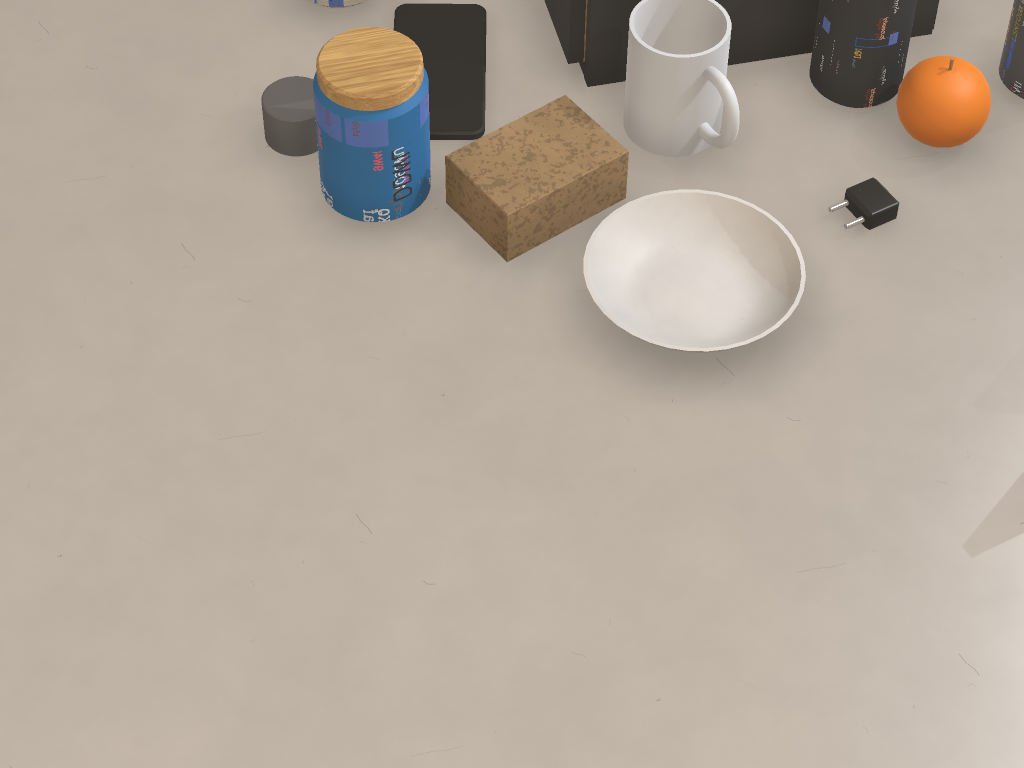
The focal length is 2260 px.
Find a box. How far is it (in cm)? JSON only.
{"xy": [536, 177], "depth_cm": 156.5}
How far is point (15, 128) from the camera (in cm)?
166.2
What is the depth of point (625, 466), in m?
1.46
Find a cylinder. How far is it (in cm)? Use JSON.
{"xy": [290, 116], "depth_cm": 161.9}
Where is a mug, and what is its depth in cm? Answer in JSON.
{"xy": [675, 85], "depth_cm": 159.5}
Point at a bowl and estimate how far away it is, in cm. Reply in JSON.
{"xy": [694, 270], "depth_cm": 156.9}
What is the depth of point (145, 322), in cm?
153.9
